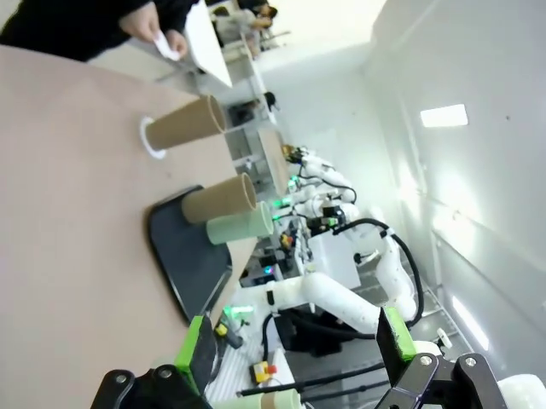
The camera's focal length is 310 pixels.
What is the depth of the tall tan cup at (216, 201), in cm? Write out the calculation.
Actual size ≈ 17.1 cm
Edges: (183, 213), (253, 190)
Apparent size = √((253 - 183)² + (213 - 190)²) = 74 px
Distance from the camera = focal length × actual size / apparent size = 310 × 17.1 / 74 = 71.6 cm
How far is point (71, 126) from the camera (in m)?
0.390
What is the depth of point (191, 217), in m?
0.695
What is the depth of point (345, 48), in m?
3.577
